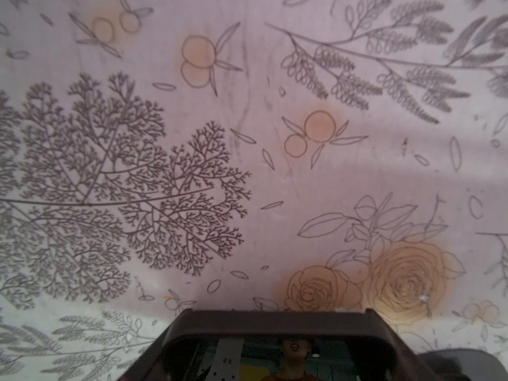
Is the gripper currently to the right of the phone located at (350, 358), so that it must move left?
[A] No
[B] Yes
A
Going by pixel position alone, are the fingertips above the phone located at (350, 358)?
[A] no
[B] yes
B
